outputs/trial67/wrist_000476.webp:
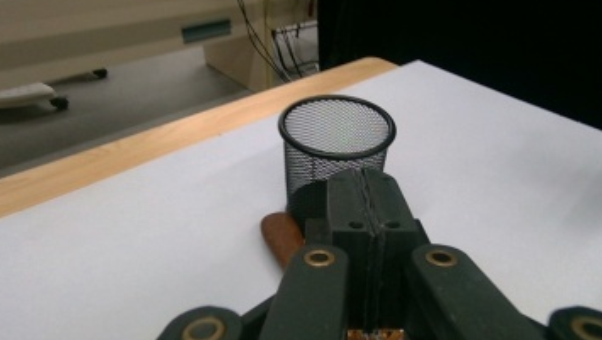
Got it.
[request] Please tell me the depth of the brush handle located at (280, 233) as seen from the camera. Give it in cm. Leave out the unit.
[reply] 29.3
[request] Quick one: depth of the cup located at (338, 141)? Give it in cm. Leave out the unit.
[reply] 31.9
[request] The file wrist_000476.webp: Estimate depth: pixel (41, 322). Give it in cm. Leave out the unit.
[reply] 25.6
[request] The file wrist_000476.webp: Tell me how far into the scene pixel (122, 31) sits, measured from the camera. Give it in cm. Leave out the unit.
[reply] 130.4
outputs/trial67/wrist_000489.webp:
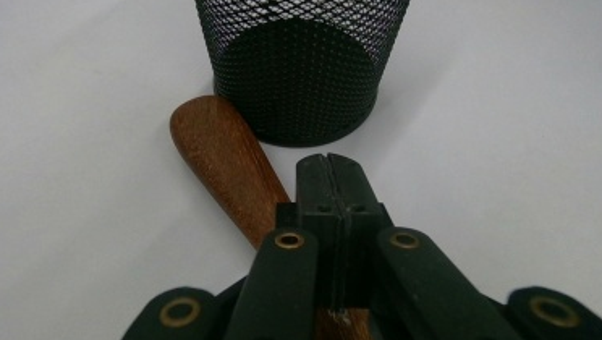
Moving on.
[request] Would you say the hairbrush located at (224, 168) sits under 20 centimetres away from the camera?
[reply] Yes
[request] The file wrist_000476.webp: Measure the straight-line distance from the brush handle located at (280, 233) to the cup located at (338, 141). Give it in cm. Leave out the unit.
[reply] 9.4
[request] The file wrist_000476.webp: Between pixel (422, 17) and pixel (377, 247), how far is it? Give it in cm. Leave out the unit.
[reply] 119.6
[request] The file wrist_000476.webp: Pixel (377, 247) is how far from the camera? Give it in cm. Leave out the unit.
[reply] 7.3
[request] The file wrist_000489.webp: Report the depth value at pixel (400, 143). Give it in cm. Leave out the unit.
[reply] 16.7
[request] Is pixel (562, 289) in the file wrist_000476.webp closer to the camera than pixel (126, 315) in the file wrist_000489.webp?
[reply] No
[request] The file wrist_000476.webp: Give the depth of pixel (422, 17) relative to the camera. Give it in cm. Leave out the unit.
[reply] 110.8
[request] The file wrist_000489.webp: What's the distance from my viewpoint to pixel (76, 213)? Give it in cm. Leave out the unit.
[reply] 14.0
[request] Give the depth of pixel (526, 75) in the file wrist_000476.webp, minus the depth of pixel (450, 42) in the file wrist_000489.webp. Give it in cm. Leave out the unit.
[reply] 71.8
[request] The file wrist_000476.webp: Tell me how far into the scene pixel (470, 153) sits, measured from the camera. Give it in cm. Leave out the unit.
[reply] 42.3
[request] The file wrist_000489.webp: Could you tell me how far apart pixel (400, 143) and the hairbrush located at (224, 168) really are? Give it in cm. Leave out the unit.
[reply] 8.4
